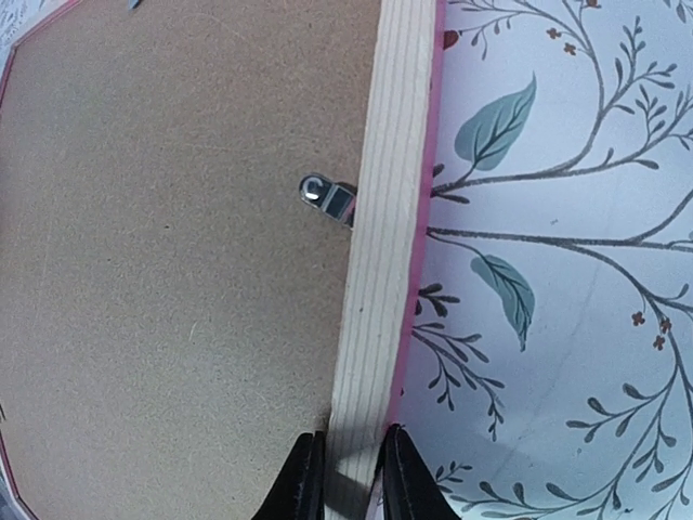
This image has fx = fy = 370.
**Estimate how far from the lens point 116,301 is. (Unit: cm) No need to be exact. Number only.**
12

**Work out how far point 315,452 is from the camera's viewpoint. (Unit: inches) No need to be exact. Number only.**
3

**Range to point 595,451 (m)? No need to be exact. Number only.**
0.08

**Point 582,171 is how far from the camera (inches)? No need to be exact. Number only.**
3

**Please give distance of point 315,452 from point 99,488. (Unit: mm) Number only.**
147

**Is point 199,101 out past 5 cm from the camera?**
Yep

